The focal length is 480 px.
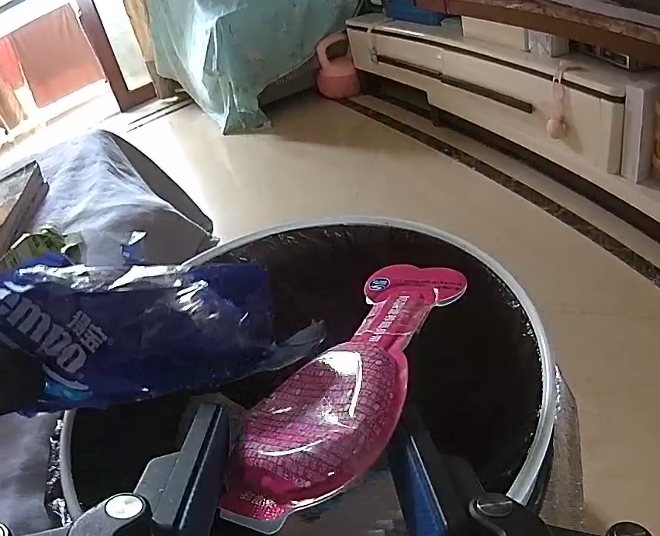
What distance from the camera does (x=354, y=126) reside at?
1.533 meters

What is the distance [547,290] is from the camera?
83.2cm

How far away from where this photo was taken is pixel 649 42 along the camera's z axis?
26.40 inches

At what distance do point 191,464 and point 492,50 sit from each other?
1210 mm

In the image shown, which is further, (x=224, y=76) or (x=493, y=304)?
(x=224, y=76)

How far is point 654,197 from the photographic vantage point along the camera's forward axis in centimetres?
80.2

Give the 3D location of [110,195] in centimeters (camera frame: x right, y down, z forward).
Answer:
(-19.2, -6.6, 38.7)

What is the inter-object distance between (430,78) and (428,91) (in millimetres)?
45

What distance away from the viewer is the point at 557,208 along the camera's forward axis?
1.002 m

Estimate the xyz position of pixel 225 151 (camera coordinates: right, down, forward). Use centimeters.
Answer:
(-36.0, -40.7, 160.6)

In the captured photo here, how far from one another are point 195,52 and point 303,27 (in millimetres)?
470

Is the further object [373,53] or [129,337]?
[373,53]

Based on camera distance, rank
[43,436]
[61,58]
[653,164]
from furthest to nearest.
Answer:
[61,58] > [653,164] > [43,436]

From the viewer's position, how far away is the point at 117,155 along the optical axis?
1.692 feet

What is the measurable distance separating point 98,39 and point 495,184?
7.055 ft

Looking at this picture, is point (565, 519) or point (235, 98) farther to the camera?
point (235, 98)

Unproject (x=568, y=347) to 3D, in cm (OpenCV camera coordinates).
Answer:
(40.0, 12.7, 72.5)

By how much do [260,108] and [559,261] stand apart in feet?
4.260

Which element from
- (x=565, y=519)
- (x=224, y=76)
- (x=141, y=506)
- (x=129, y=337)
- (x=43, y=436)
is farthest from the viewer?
(x=224, y=76)

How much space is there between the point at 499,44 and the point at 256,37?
0.874m

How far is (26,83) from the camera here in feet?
9.382

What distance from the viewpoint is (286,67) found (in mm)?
1646

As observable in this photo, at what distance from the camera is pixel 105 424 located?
0.606ft
